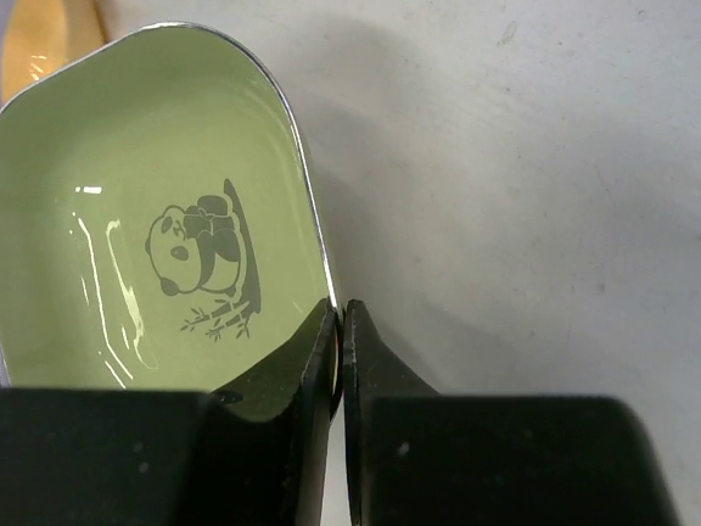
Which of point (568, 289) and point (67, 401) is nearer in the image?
point (67, 401)

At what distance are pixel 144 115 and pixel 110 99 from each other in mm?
13

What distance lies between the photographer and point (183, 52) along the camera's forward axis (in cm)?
16.3

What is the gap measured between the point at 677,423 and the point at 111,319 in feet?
0.67

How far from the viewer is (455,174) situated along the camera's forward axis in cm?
17.1

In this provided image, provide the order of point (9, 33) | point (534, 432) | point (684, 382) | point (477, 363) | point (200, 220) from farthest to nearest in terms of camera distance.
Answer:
point (9, 33) > point (200, 220) > point (477, 363) > point (684, 382) > point (534, 432)

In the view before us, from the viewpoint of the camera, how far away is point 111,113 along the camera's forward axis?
0.18 m

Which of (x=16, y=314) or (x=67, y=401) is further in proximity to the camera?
(x=16, y=314)

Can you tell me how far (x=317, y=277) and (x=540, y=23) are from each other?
0.368 feet

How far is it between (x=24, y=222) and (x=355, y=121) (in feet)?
0.46

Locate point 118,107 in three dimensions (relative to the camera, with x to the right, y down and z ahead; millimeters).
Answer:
(-89, -60, 183)

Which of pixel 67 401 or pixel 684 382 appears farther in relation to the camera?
pixel 684 382

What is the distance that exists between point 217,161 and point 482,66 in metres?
0.10

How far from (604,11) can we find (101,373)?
0.22 meters

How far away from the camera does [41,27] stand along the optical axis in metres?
0.39

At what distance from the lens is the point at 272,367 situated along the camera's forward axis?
0.301 feet

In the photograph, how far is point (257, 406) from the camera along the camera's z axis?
7.0 cm

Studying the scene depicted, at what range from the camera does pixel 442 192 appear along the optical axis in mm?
174

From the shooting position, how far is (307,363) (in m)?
0.09

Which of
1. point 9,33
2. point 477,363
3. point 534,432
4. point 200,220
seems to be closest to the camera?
point 534,432

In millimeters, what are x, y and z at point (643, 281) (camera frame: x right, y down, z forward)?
(83, 5, 131)

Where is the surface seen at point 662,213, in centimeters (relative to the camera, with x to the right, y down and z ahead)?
(8.6, -1.4, 12.9)

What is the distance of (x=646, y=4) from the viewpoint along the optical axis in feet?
0.43
